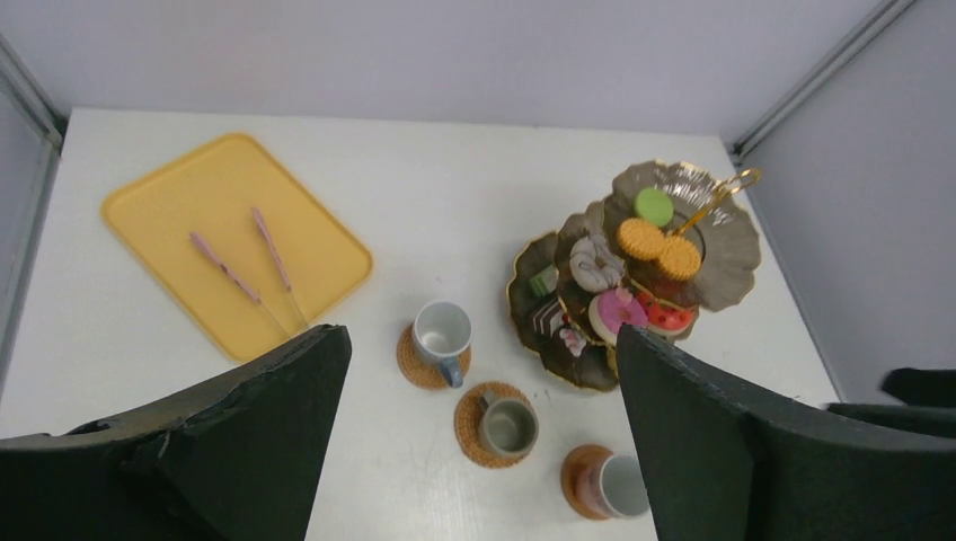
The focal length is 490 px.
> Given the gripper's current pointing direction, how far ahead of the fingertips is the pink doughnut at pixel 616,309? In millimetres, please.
Approx. 248 millimetres.
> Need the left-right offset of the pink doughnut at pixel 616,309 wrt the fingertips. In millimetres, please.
Best guess: 150 millimetres right.
